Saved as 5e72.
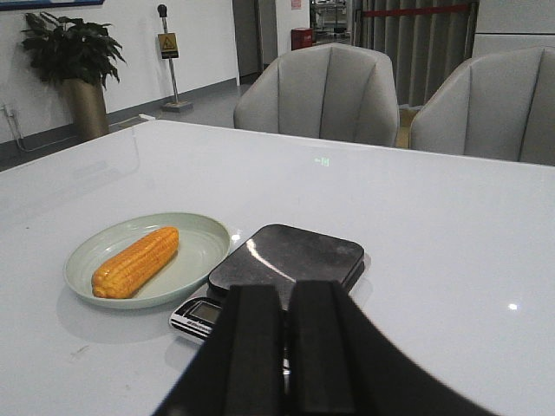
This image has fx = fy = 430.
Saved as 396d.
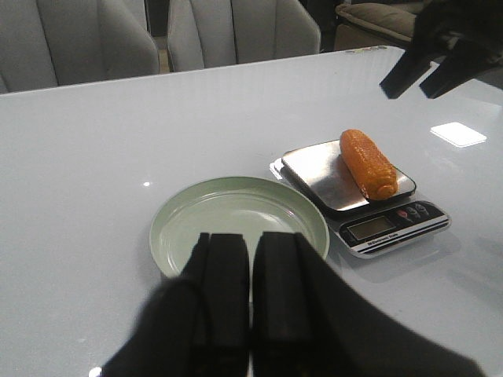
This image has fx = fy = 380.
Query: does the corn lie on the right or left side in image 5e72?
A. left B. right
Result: A. left
